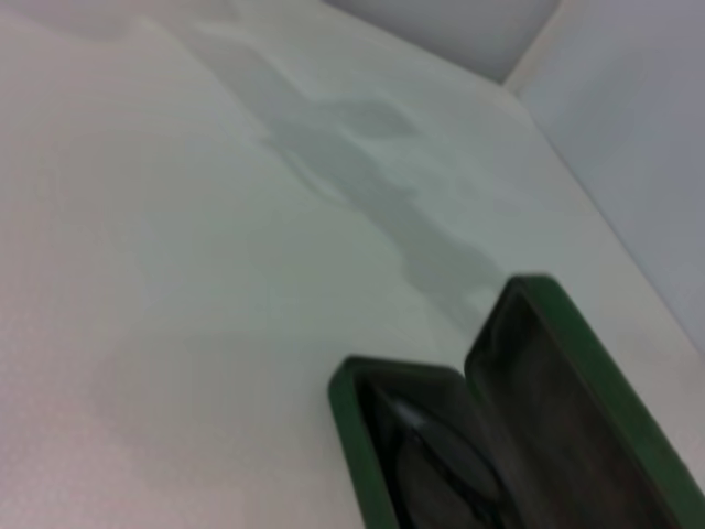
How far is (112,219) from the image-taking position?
0.256 meters

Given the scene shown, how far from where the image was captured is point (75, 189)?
0.258 m

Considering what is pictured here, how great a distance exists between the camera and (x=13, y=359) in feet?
0.643

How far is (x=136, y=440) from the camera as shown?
19.8 centimetres

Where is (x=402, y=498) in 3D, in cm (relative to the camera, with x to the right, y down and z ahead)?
(1.4, 7.7, 22.2)

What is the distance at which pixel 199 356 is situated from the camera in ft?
0.760

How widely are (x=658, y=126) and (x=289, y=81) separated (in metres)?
0.268

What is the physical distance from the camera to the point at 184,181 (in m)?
0.294

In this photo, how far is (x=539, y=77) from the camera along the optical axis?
0.600m

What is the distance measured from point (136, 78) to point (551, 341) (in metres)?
0.235

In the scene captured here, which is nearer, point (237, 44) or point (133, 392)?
point (133, 392)

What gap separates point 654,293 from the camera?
46.8 centimetres

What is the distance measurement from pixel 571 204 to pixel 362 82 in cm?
18.2

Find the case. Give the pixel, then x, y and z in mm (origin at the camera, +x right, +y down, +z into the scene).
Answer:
(364, 442), at (1, 61, 230)

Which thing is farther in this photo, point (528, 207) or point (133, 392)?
point (528, 207)

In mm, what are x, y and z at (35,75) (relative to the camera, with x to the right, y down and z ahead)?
(-141, -83, 293)

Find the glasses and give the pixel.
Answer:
(441, 475)

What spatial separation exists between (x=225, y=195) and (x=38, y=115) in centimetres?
8.1

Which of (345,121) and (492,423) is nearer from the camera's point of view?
(492,423)
